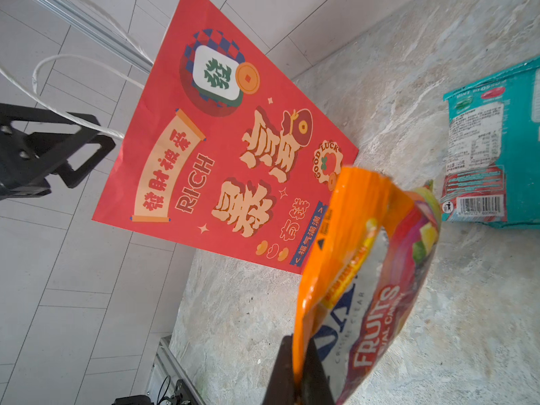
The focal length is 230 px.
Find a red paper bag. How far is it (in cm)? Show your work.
Location: (213, 147)
Endpoints: (199, 248), (273, 64)
Size in pixels = √((273 - 199)² + (248 - 64)²) = 198 px
True size ≈ 20.1 cm
Distance = focal length × true size / size in pixels = 230 × 20.1 / 198 = 23.3 cm
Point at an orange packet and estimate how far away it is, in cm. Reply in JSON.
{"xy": [353, 280], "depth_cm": 8.3}
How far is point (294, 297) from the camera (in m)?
0.378
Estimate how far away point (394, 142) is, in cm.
32.2
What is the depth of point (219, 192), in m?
0.242
